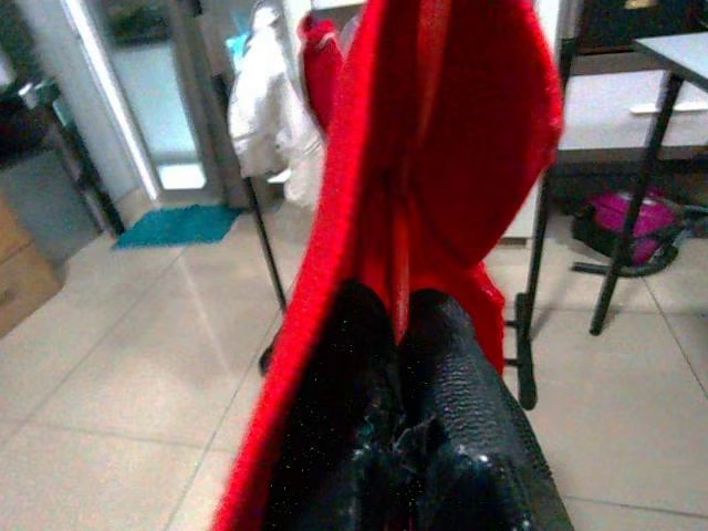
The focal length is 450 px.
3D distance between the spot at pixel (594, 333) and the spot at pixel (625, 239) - 27.7 centimeters
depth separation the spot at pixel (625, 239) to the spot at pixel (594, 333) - 16.0 centimeters
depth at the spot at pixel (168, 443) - 102.3 centimeters
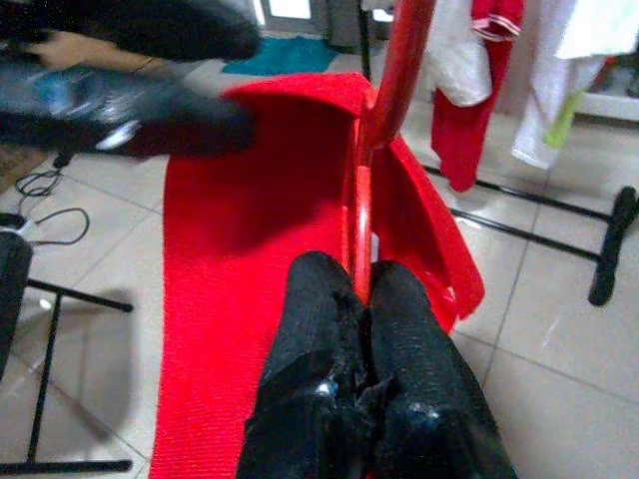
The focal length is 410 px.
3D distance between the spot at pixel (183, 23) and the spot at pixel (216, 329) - 10.6 centimeters
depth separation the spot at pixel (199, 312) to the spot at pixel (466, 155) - 70.7 centimeters
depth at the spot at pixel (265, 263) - 15.1 centimeters
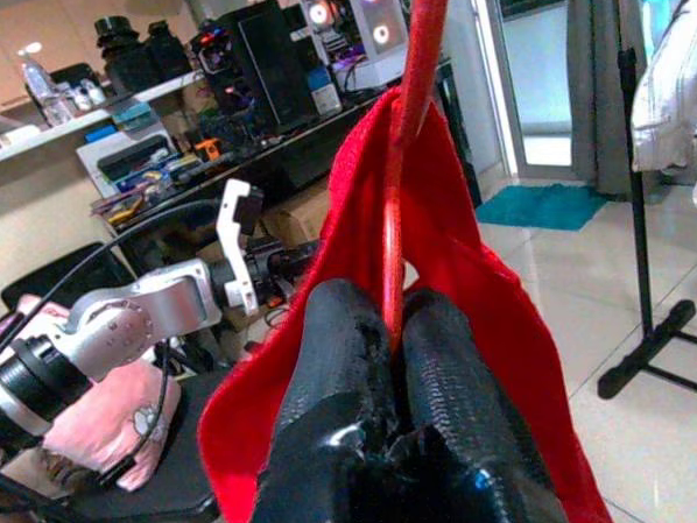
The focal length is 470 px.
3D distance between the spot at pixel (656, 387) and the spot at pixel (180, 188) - 140.2 centimeters
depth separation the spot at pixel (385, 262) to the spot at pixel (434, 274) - 3.4 centimeters
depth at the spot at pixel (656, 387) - 99.6 centimeters
